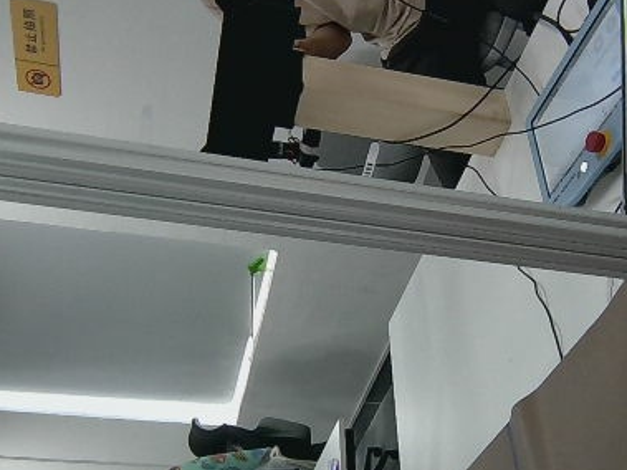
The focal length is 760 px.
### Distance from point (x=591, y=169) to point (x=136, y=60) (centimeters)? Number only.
216

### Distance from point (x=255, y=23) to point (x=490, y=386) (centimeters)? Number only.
74

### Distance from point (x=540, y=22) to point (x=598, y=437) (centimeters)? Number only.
81

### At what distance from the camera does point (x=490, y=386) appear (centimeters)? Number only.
136

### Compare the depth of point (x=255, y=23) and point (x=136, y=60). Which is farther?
point (x=136, y=60)

